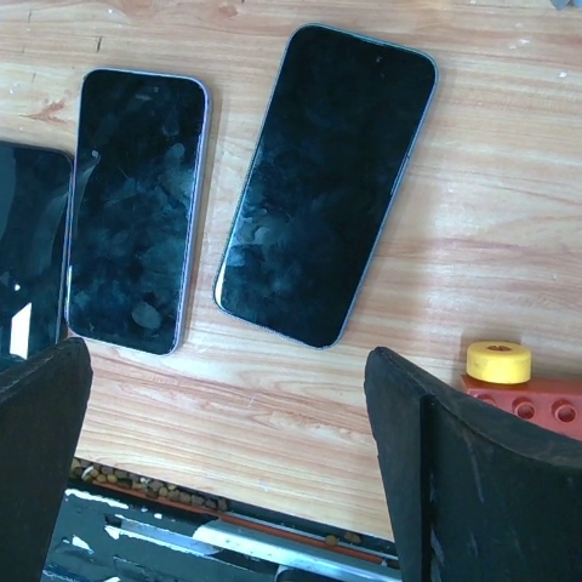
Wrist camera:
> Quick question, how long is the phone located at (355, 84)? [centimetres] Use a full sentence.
The actual length of the phone located at (355, 84) is close to 14.5 centimetres.
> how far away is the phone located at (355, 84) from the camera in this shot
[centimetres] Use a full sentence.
From the viewpoint of this photo, the phone located at (355, 84) is 23.8 centimetres away.
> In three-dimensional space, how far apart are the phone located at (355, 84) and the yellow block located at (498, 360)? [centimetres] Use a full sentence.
The phone located at (355, 84) and the yellow block located at (498, 360) sit about 14.0 centimetres from each other.
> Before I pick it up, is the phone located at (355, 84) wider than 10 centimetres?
no
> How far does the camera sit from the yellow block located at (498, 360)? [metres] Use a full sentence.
The depth of the yellow block located at (498, 360) is 0.228 metres.
